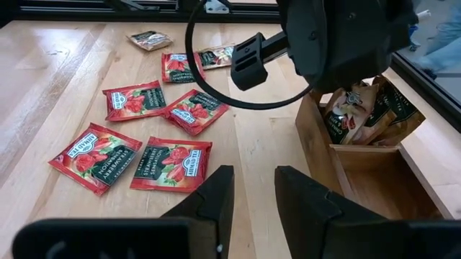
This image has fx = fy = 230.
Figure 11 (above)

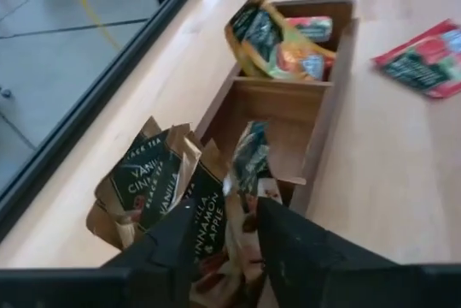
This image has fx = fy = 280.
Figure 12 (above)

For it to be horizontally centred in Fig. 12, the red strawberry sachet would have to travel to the left.
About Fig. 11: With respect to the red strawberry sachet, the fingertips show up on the right side of the frame.
